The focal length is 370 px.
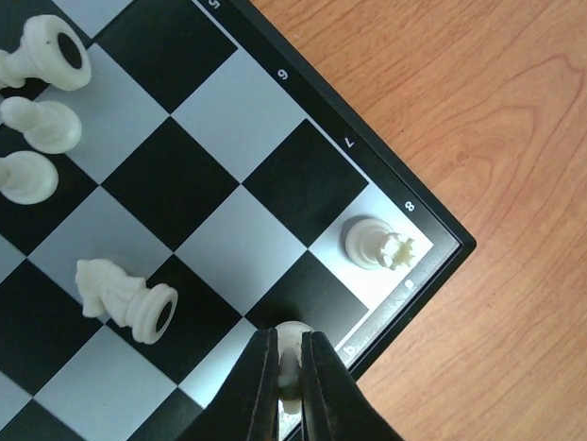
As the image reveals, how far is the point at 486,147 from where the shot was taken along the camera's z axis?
0.503 ft

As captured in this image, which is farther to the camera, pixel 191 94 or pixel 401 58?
pixel 401 58

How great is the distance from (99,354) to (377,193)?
107mm

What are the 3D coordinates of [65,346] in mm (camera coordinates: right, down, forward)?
(-73, 40, 115)

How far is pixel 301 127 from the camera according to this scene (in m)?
0.125

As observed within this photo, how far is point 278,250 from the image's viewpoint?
12.5 centimetres

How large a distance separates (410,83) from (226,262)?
101mm

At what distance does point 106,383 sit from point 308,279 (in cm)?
7.4

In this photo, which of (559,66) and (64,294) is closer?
(64,294)

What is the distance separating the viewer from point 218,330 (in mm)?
123

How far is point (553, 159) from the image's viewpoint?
0.520 ft

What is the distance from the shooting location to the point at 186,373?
122 millimetres

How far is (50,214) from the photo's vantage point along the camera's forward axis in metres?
0.113

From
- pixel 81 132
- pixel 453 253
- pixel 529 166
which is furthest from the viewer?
pixel 529 166

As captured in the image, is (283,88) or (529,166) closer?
(283,88)

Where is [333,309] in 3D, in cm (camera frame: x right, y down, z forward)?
(1.4, 3.1, 12.9)

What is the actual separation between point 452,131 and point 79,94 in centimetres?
13.7

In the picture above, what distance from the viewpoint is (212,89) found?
0.393ft

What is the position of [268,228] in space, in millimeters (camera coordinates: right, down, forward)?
(-8, 3, 124)

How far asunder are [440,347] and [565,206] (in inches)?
3.25

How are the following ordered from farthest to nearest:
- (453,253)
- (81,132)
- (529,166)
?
(529,166) > (453,253) > (81,132)

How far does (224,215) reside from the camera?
0.122 m

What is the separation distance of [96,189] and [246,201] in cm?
4.7
